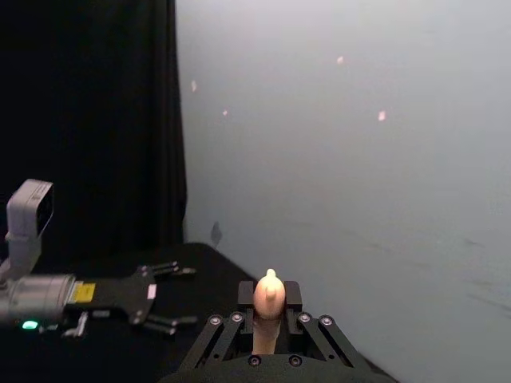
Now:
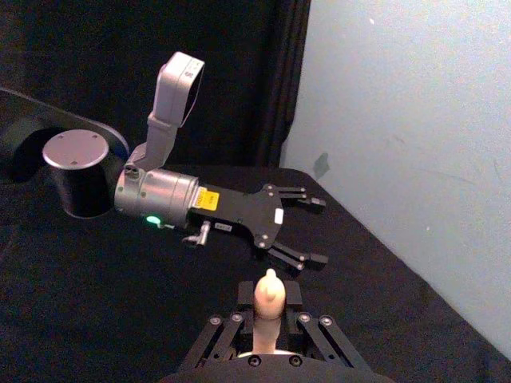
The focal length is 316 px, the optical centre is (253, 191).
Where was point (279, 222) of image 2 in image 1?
[152, 296]
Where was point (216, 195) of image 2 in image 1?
[92, 286]
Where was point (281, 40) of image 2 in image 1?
[160, 133]
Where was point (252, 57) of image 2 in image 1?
[137, 151]
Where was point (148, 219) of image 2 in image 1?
[24, 325]
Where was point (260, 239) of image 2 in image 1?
[135, 316]
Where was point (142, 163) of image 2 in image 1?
[9, 275]
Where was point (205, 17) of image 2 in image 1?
[85, 124]
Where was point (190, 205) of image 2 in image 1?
[66, 301]
